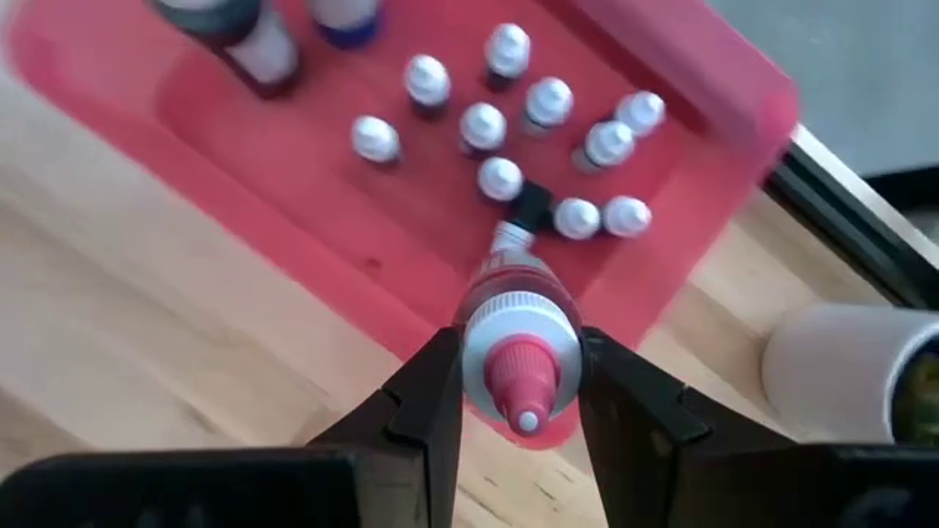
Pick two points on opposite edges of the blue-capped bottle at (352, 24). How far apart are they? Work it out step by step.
True size ≈ 2.9 cm
Opposite edges: (316, 24), (377, 24)
Size in pixels = 377 - 316 = 61 px
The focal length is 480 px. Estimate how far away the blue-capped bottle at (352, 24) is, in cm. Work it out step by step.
Depth = focal length · true size / size in pixels = 480 · 2.9 / 61 = 22.8 cm
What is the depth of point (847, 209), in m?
0.248
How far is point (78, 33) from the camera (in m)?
0.182
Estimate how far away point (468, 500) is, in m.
0.246
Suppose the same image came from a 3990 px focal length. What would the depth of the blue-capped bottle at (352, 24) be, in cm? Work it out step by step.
Depth = focal length · true size / size in pixels = 3990 · 2.9 / 61 = 189.7 cm
